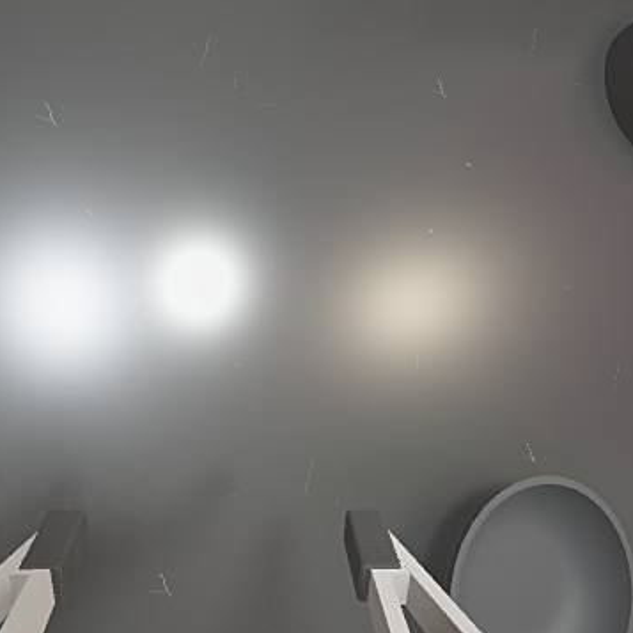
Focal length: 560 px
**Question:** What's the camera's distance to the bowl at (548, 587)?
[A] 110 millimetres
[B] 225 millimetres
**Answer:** B

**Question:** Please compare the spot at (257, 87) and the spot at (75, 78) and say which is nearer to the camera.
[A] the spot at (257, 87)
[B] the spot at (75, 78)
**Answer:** B

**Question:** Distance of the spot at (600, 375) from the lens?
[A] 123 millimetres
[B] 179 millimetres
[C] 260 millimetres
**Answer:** C

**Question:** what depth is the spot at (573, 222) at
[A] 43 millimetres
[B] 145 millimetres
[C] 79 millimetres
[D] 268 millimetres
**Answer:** D

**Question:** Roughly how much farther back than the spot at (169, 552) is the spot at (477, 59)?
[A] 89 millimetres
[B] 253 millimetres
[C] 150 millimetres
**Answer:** A

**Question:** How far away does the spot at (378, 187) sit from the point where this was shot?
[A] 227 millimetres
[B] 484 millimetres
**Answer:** A

